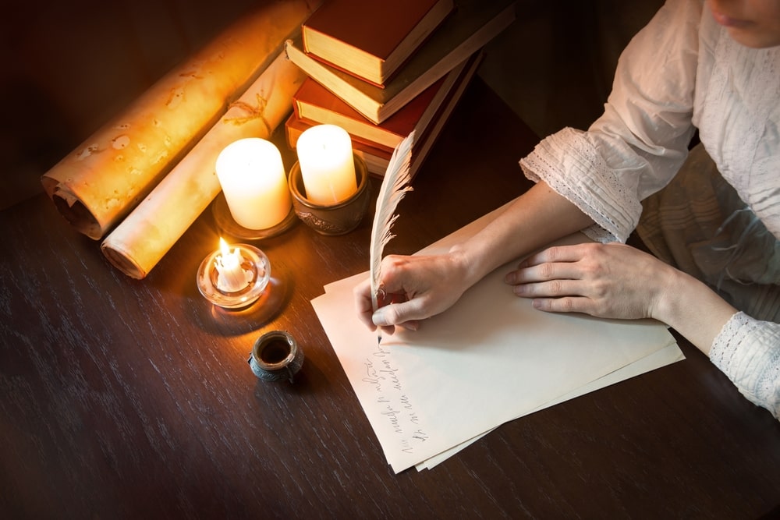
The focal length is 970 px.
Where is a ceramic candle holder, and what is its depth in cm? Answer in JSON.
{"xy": [333, 212], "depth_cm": 104.9}
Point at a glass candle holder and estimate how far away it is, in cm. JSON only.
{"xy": [234, 278], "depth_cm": 101.8}
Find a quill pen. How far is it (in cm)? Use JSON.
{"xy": [388, 212], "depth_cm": 97.1}
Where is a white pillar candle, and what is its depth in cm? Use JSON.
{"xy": [253, 182], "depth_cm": 102.9}
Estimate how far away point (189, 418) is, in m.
0.974
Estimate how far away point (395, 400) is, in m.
0.979
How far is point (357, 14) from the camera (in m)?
1.050
